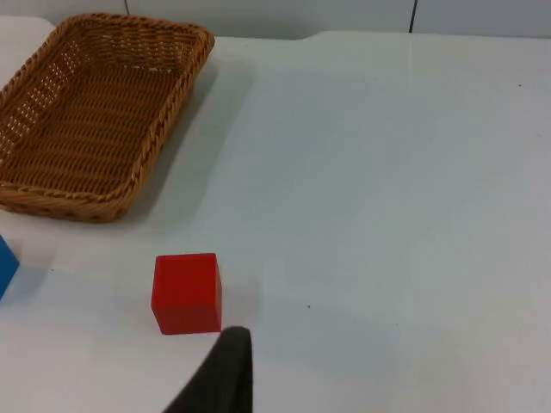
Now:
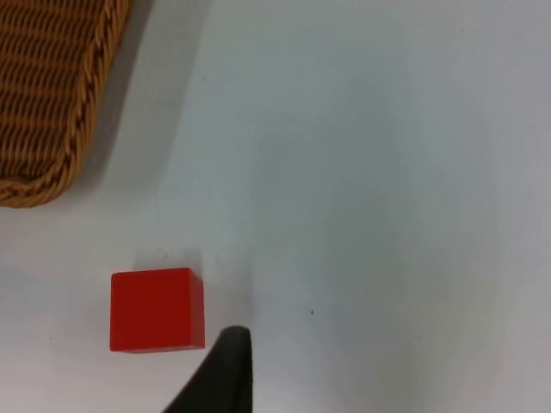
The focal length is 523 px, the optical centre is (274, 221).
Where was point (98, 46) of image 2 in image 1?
[160, 121]
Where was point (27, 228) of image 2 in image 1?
[86, 247]
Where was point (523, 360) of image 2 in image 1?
[481, 343]
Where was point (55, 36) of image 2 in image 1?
[125, 127]
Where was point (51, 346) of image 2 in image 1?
[94, 329]
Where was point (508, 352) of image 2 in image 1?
[468, 337]
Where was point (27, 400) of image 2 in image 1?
[68, 369]
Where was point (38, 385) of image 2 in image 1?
[79, 358]
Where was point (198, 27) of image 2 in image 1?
[227, 128]
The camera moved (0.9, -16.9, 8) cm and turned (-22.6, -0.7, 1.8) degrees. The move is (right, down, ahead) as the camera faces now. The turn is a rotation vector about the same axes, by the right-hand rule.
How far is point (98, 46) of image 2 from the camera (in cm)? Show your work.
Match in image 1: (160, 121)
Lens distortion: small
With the camera's turn undone = (160, 121) rotated by (22.6, 0.7, -1.8) degrees = (140, -119)
Parallax in y = -119 - 46 = -165 px
Pixels from centre = -119 - 221 = -340 px
Depth = (focal length × move down - pixels from centre × move ahead) / parallax = (523 × (-16.9) - (-340) × 8) / (-165) = (-8838.7 - (-2720)) / (-165) = -6118.7 / (-165) = 37.1 cm
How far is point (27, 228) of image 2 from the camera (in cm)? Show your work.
Match in image 1: (86, 247)
Lens distortion: small
With the camera's turn undone = (86, 247) rotated by (22.6, 0.7, -1.8) degrees = (80, 40)
Parallax in y = 40 - 228 = -188 px
Pixels from centre = 40 - 221 = -181 px
Depth = (focal length × move down - pixels from centre × move ahead) / parallax = (523 × (-16.9) - (-181) × 8) / (-188) = (-8838.7 - (-1448)) / (-188) = -7390.7 / (-188) = 39.3 cm
